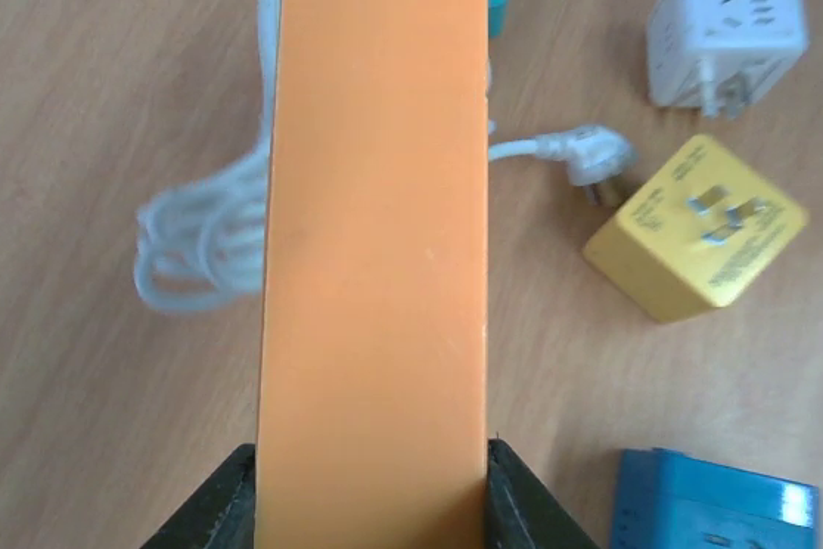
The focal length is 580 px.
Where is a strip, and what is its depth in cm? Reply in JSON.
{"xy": [373, 257], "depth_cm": 8.1}
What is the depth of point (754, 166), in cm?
31.1
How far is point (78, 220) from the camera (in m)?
0.36
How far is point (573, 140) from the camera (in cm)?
29.9
